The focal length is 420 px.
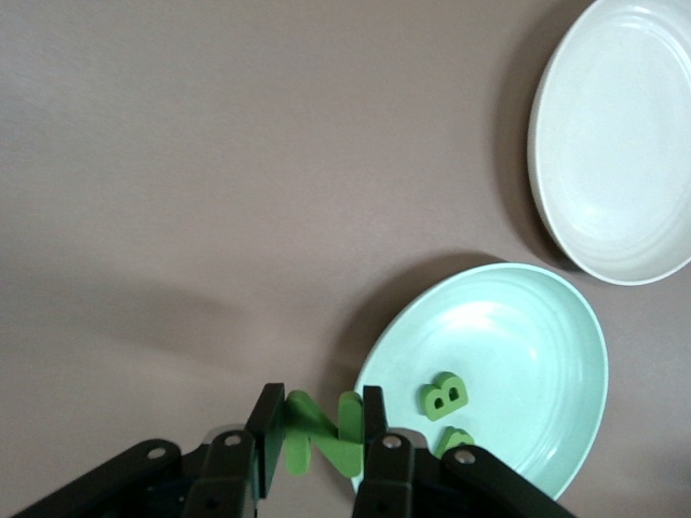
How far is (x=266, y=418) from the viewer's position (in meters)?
0.134

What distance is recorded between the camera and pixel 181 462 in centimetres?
11.3

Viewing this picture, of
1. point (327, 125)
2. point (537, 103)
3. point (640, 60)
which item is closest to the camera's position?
point (327, 125)

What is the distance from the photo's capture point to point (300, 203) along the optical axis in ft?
0.773

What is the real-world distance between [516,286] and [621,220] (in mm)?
110

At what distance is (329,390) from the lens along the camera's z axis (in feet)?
0.851

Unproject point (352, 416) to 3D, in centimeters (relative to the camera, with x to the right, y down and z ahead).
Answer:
(0.1, 5.2, 14.2)

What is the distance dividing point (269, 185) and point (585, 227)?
227 mm

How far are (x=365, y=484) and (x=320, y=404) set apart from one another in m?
0.171

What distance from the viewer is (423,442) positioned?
0.470 feet

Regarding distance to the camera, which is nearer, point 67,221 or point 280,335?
point 67,221

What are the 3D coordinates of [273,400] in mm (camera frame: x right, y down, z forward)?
(-26, 48, 146)

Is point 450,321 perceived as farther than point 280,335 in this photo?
Yes

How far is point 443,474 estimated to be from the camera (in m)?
0.109

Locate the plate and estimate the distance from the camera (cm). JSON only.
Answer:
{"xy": [540, 325], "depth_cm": 29.6}

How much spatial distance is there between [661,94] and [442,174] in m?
0.188

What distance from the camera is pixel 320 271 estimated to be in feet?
0.805

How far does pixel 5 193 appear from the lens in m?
0.191
